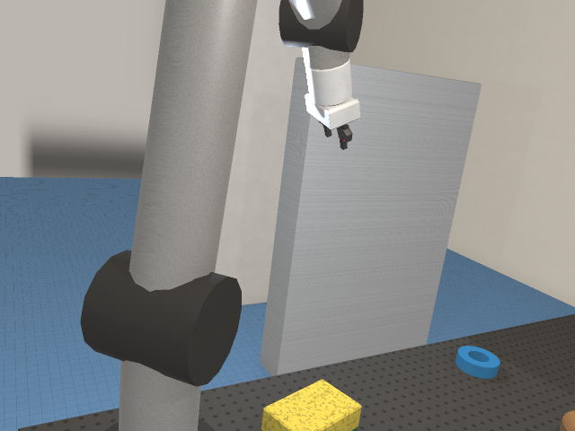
Q: What depth does the camera see the point at <378, 143> at? (Unit: m)
A: The camera is 1.70 m from the point at <378, 143>.
Q: For the log: distance between the point at <8, 263> and the point at <371, 83>? (Unit: m)
A: About 2.03 m apart.
Q: What is the distance between the camera and the point at <67, 311>? (Unit: m)
A: I'd estimate 2.11 m.
Q: How far is it from the point at <235, 329> over to the point at <67, 311>? (Unit: m)
A: Around 1.89 m, point to point.
Q: I need to know which of the point at <371, 83> and the point at <8, 263> is farther from the camera.
A: The point at <8, 263> sits farther back.
Q: Of the point at <46, 421> and the point at <235, 329>, which is a longer way from the camera?
A: The point at <46, 421>, it's more distant.
Q: how far away is the point at <305, 78> from the point at <378, 143>
(Unit: m)
A: ~0.34 m
